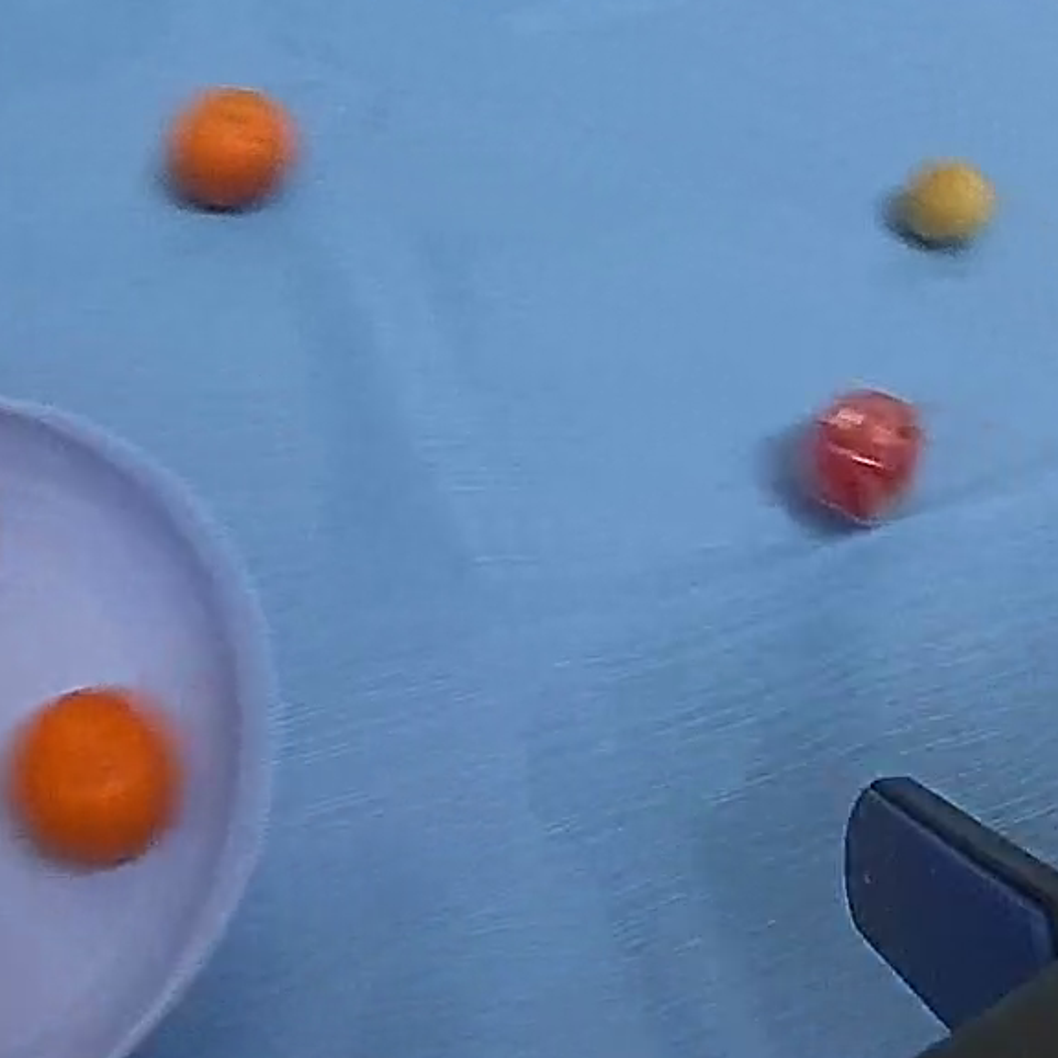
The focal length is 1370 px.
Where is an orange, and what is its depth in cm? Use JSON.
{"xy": [89, 759], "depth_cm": 27.5}
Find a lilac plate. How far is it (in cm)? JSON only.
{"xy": [100, 577], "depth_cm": 32.7}
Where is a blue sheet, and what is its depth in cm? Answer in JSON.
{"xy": [610, 72], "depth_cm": 44.9}
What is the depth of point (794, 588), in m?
0.33
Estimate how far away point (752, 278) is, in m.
0.39
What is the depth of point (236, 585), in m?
0.30
